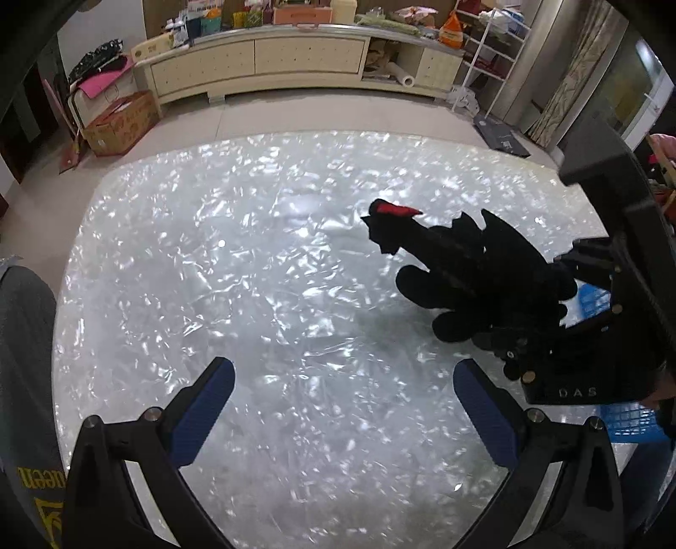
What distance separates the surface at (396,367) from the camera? 17.3 centimetres
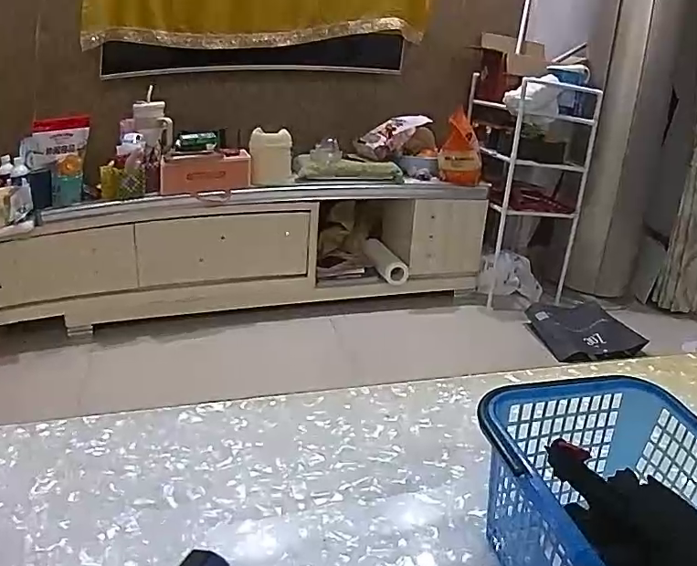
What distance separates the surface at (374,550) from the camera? 41.8 centimetres
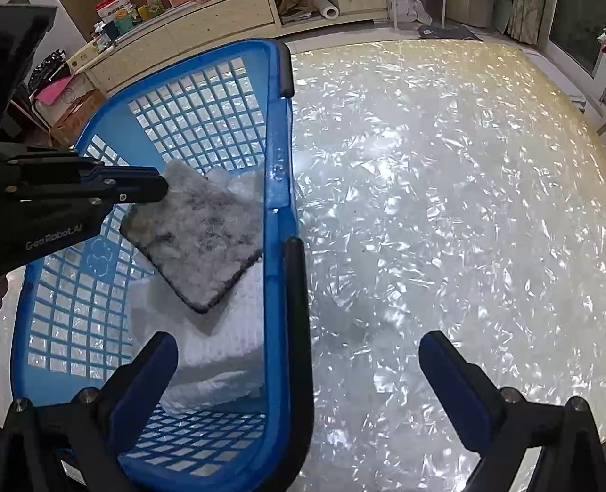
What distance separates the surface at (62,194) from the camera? 10.1 centimetres
